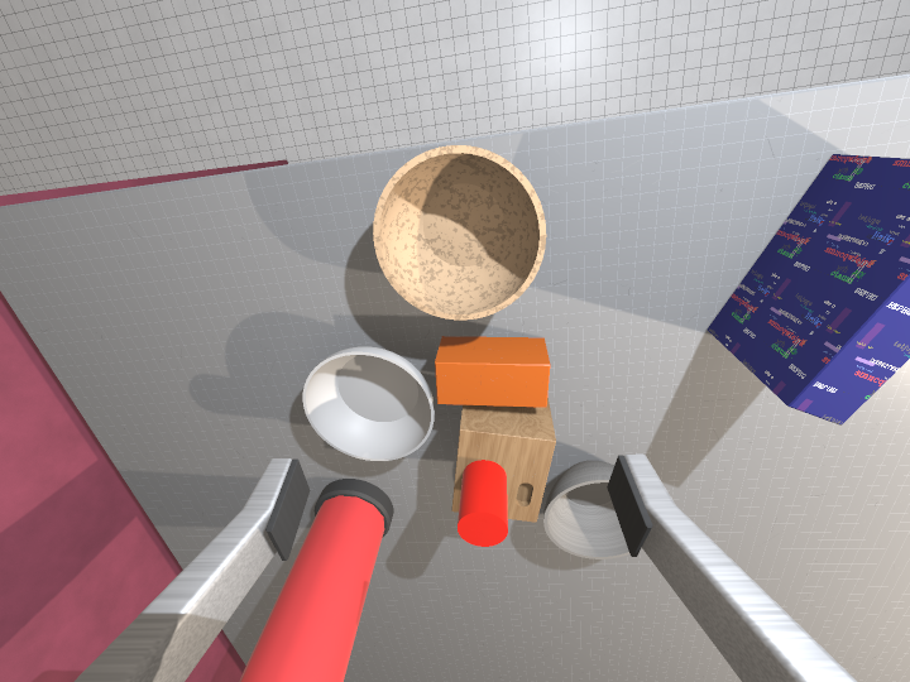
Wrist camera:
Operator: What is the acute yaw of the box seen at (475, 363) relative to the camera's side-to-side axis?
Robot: 2°
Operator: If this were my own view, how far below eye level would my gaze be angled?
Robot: 63°
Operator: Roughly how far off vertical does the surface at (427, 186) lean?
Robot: 43°
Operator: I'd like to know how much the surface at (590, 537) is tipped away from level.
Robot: 68°
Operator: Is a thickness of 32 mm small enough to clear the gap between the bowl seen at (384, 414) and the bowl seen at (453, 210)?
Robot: Yes
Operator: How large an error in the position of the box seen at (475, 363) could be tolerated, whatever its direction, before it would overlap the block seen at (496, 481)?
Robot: 9 mm
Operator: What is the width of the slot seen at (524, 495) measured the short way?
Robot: 13 mm
